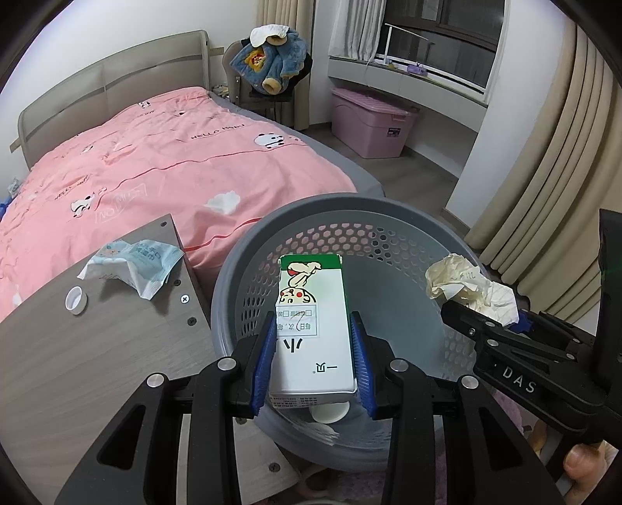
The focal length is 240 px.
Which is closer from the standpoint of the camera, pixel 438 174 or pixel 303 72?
pixel 303 72

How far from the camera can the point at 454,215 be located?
124.8 cm

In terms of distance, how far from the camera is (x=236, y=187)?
16.80 inches

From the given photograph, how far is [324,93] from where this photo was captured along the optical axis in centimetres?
176.1

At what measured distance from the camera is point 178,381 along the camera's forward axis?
0.070m

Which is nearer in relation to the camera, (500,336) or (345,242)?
(500,336)

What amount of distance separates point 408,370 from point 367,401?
0.057ft

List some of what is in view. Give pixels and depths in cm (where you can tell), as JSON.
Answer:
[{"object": "grey perforated trash basket", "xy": [388, 217], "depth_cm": 26.4}, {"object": "pink storage box", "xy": [369, 120], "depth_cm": 144.5}, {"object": "white bottle cap", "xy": [76, 300]}, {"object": "pink bed", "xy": [155, 155], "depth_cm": 44.3}, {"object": "wooden table", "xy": [78, 349]}]

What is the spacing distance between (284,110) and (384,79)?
887 mm

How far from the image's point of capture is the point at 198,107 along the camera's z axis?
982mm

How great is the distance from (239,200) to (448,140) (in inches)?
73.20

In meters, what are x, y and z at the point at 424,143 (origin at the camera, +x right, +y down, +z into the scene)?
(0.962, -1.044, 1.702)

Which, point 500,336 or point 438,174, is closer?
point 500,336

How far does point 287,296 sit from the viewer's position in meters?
0.120

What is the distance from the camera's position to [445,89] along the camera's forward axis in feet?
3.308

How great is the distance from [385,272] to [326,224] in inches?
4.41

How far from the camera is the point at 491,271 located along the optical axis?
1.055 m

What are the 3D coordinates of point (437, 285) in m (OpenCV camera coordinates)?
(0.083, 0.013, 0.144)
